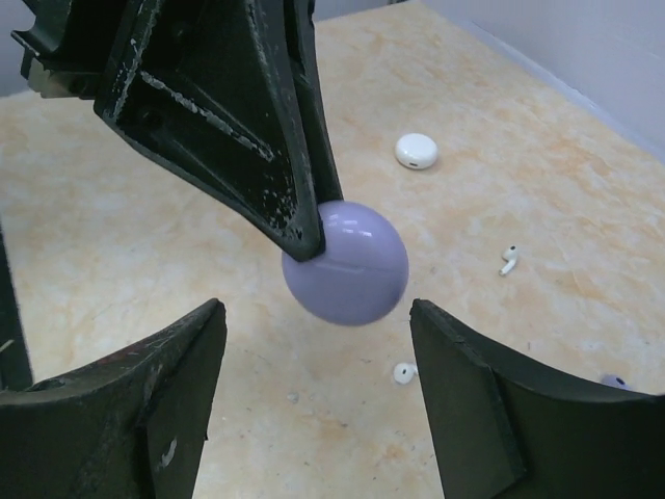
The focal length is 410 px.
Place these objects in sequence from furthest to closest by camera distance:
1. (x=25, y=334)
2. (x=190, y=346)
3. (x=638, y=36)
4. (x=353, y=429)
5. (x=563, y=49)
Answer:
(x=563, y=49) → (x=638, y=36) → (x=25, y=334) → (x=353, y=429) → (x=190, y=346)

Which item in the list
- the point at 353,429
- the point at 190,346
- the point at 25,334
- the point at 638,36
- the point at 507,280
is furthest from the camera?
the point at 638,36

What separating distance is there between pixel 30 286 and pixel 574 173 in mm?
587

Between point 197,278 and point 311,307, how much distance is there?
24.2 cm

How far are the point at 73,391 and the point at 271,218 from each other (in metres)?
0.08

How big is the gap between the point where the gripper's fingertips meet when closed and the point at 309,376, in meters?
0.19

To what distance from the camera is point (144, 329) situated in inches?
13.33

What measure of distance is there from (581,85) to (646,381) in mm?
430

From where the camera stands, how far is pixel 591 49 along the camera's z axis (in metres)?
0.54

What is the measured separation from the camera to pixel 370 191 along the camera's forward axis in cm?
44.6

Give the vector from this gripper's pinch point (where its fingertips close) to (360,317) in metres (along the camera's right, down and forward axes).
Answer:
(0.014, 0.004, 0.003)

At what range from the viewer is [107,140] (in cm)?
47.0

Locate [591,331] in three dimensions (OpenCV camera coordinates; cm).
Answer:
(23.4, 7.0, 36.3)

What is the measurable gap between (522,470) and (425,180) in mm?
418

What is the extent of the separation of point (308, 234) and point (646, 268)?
0.42m

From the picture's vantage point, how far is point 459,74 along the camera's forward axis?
0.60m

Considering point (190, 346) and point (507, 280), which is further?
point (507, 280)

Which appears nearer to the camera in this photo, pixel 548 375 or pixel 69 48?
pixel 548 375

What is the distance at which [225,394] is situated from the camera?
12.27 inches

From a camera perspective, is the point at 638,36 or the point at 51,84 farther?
the point at 638,36

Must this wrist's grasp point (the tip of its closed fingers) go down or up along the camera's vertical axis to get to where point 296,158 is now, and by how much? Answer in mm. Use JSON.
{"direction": "up", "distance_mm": 50}

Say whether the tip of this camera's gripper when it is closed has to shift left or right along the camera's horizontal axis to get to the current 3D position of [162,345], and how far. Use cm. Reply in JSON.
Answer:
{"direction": "left", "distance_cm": 3.7}

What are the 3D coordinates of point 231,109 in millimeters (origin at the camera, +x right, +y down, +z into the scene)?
(-33, -46, 131)

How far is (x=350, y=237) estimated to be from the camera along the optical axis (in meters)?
0.14

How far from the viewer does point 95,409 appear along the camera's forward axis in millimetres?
64

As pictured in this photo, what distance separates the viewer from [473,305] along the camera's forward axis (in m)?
0.37

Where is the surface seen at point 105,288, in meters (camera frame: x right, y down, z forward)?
(-0.201, 0.032, 0.359)
